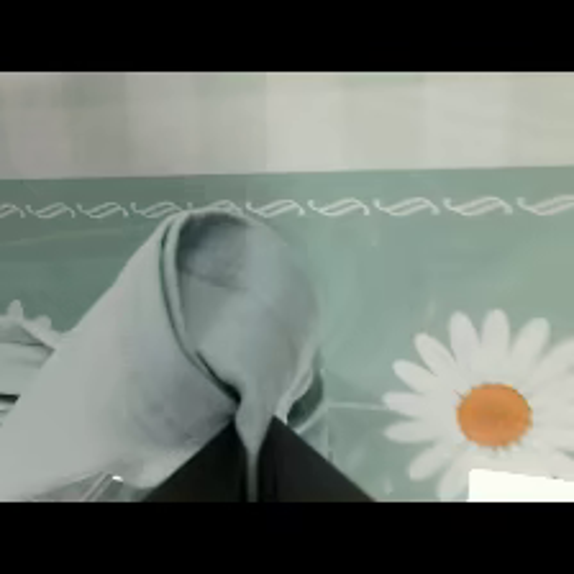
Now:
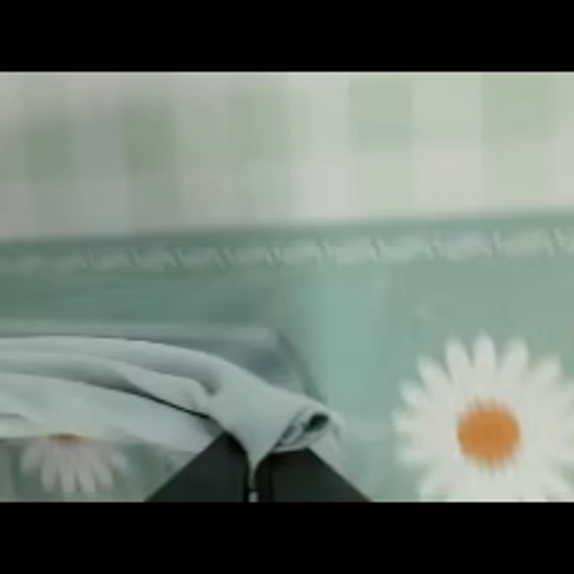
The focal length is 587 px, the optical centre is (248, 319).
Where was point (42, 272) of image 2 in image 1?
out of view
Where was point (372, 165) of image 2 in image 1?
[366, 93]
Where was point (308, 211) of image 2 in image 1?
[285, 152]
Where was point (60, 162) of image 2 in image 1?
out of view
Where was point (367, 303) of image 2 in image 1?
[356, 266]
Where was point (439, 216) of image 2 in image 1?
[447, 160]
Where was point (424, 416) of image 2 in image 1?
[419, 395]
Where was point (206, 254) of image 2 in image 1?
[163, 205]
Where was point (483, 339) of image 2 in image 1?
[492, 310]
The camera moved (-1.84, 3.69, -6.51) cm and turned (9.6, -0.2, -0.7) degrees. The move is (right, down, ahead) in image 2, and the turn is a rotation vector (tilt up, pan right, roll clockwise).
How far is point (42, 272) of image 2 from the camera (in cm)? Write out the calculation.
In image 1: out of view, so can't triangulate
Depth ~ 45.1 cm
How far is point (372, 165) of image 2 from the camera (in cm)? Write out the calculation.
In image 1: (366, 93)
Lens distortion: small
With the camera's turn undone = (366, 93) rotated by (-9.6, 0.2, 0.7) degrees = (365, 201)
Disparity in y = 201 - 165 = 36 px
Pixels from centre = 201 - 319 = -118 px
Depth = (focal length * move down - pixels from centre * move ahead) / disparity = (587 * 3.69 - (-118) * (-6.51)) / 36 = (2166.03 - 768.18) / 36 = 1397.85 / 36 = 38.8 cm
